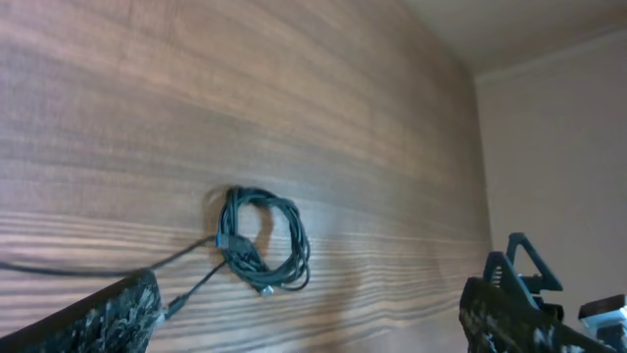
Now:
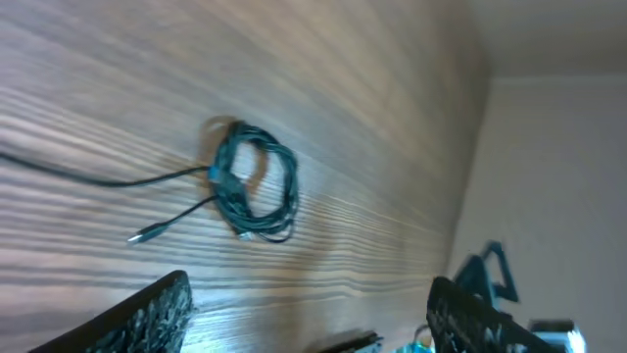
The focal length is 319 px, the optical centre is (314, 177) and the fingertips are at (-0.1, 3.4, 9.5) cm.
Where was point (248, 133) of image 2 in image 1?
[244, 195]
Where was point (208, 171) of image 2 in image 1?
[215, 239]
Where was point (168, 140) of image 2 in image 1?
[174, 221]
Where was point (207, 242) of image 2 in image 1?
[232, 306]
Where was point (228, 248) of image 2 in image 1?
[254, 307]
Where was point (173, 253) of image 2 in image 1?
[202, 324]
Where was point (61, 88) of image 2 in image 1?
[75, 201]
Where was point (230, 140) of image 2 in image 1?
[230, 206]
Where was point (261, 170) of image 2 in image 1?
[266, 225]
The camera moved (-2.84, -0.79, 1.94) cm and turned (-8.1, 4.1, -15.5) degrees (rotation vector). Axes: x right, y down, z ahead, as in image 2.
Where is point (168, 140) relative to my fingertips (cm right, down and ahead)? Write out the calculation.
In image 1: (174, 221)
Lens distortion: small
With the camera's turn undone = (174, 221) rotated by (8.1, -4.1, 15.5) degrees = (145, 134)
Shift in x = 145 − 168 = -23 px
Pixels from centre = 145 − 314 = -169 px
Depth = (focal length × move right − pixels from centre × move ahead) / shift = (319 × (-2.84) − (-169) × 1.94) / (-23) = (-905.96 − (-327.86)) / (-23) = -578.1 / (-23) = 25.1 cm
Right of the camera = (x − centre x) × depth / focal length = (168 − 314) × 25.1 / 319 = -11.5 cm
Down from the camera = (y − centre y) × depth / focal length = (140 − 177) × 25.1 / 319 = -2.9 cm
From the fingertips = (right, down, depth) − fingertips = (-11.5, -2.9, 25.1) − (-0.1, 3.4, 9.5) = (-11.4, -6.3, 15.6) cm
Between the fingers? no
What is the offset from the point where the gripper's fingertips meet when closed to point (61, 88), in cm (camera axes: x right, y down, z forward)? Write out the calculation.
In image 1: (75, 201)
Lens distortion: small
With the camera's turn undone = (75, 201) rotated by (8.1, -4.1, 15.5) degrees = (42, 84)
Shift in x = 42 − 61 = -19 px
Pixels from centre = 42 − 314 = -272 px
Depth = (focal length × move right − pixels from centre × move ahead) / shift = (319 × (-2.84) − (-272) × 1.94) / (-19) = (-905.96 − (-527.68)) / (-19) = -378.28 / (-19) = 19.9 cm
Right of the camera ≈ -16.0 cm
Down from the camera ≈ -5.6 cm
From the fingertips = (right, down, depth) − fingertips = (-16.0, -5.6, 19.9) − (-0.1, 3.4, 9.5) = (-15.9, -9.0, 10.4) cm
Between the fingers? no
